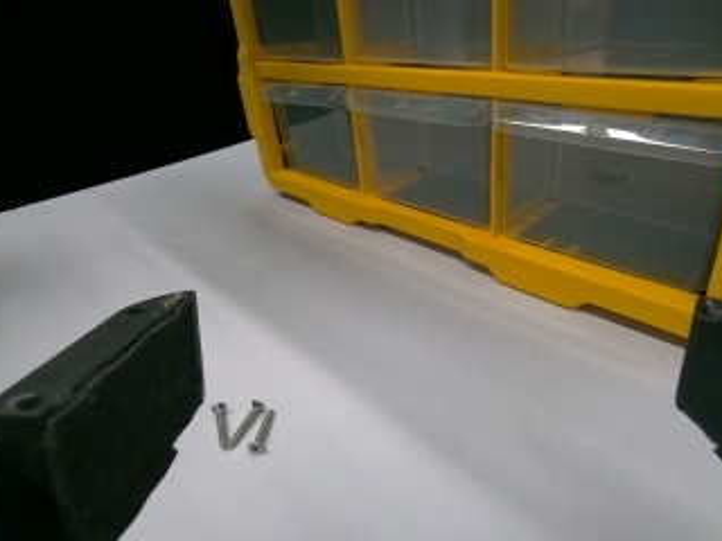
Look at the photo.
depth reading for pixel (371,226)	39 cm.
the screws at (244,427) depth estimate	22 cm.
far object pixel (533,138) vs pixel (596,140)	Pixel (533,138).
viewer distance to pixel (364,388)	23 cm.
measured depth of pixel (375,235)	38 cm.
pixel (341,32) camera distance	33 cm.
